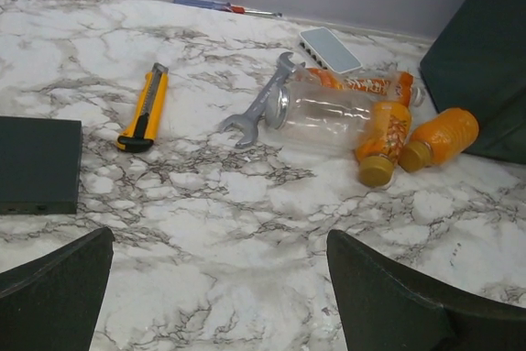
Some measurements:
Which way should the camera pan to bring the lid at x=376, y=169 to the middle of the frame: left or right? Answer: right
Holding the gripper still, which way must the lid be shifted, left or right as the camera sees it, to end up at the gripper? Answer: left
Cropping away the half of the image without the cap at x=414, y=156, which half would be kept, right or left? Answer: right
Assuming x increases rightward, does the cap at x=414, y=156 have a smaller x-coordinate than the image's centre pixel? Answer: no
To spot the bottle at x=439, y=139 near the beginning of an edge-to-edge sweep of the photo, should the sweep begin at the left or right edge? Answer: right
